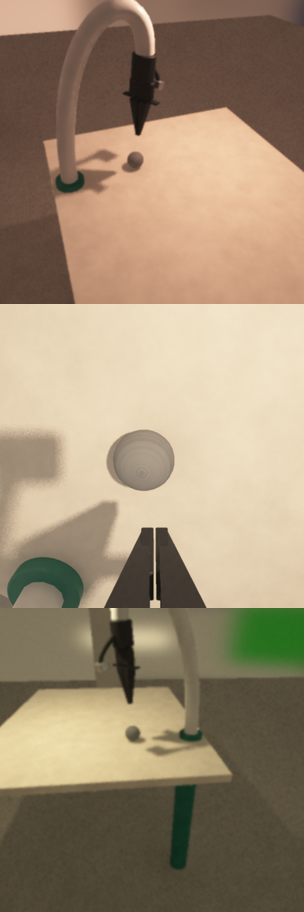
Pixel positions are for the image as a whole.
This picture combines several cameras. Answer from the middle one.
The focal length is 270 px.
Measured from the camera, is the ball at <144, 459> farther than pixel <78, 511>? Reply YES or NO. NO
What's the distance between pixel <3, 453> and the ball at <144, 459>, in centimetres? 16.2
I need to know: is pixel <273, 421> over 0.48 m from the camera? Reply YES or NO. NO
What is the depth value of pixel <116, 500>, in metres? 0.299
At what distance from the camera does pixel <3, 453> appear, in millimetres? 283
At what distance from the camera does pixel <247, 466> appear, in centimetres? 27.8
